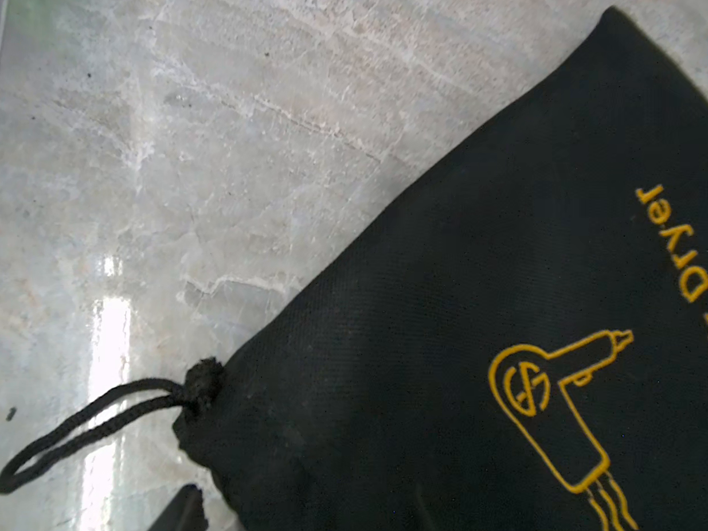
Prompt: Which one is more distant from the lens: the point at (679, 382) or the point at (73, 175)? Answer in a sentence.
Response: Of the point at (679, 382) and the point at (73, 175), the one with the larger depth is the point at (679, 382).

Prompt: Compute the norm of the vector from the point at (73, 175) to the point at (241, 342). Answer in a sentence.
Response: The 3D distance between the point at (73, 175) and the point at (241, 342) comes to 7.9 cm.

Prompt: Distance of the point at (204, 137) relative to the point at (695, 227)? Answer in a sentence.
Response: The real-world distance between the point at (695, 227) and the point at (204, 137) is approximately 19.6 cm.

Prompt: Please give distance of the point at (418, 14) from the point at (679, 382). Answer in a sentence.
Response: Measured in 3D, the distance from the point at (418, 14) to the point at (679, 382) is 16.9 cm.

Prompt: Distance of the point at (418, 14) from the lens? Answer in a sentence.
Response: The point at (418, 14) has a depth from the camera of 17.6 cm.

Prompt: Check whether the point at (204, 137) lies at a greater depth than the point at (695, 227).
Response: no

Prompt: Depth estimate for the point at (241, 342), please. Answer in a sentence.
Response: The point at (241, 342) sits 12.3 cm from the camera.

Prompt: Checking: how far is the point at (500, 220) from my camera right now? Answer in a sentence.
Response: From the viewpoint of this photo, the point at (500, 220) is 15.3 cm away.

